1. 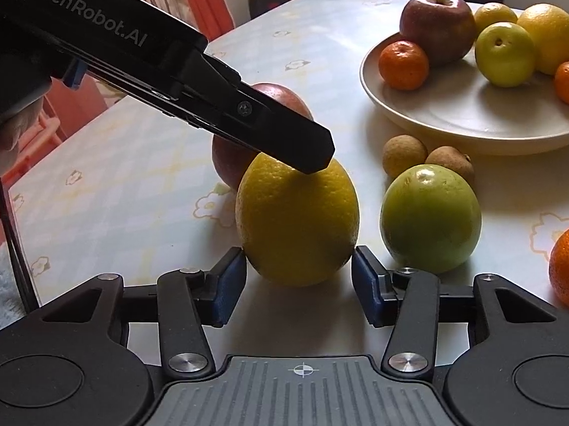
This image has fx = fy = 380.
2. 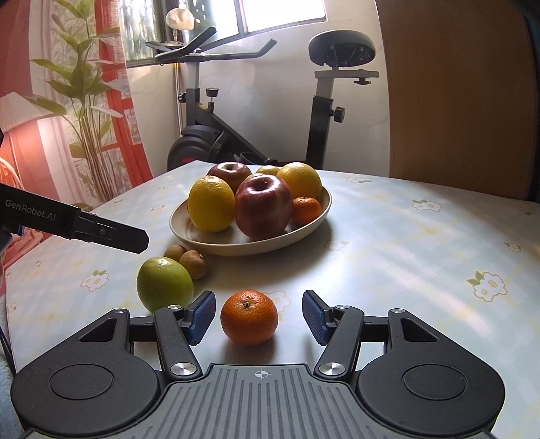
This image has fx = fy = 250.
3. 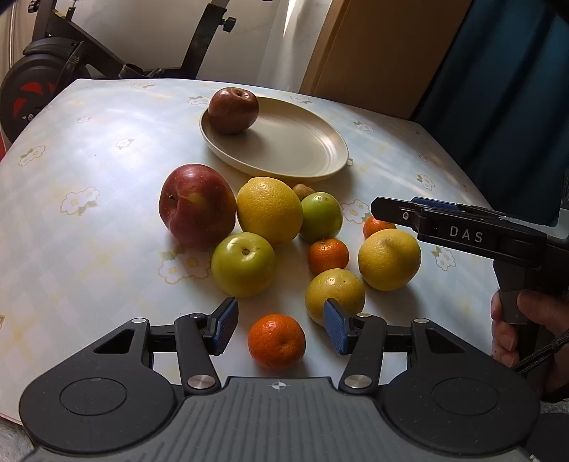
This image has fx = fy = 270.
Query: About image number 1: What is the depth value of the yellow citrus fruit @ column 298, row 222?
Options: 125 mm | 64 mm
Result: 125 mm
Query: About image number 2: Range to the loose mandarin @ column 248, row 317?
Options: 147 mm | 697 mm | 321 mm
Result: 147 mm
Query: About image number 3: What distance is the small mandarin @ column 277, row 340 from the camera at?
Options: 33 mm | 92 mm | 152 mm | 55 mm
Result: 152 mm
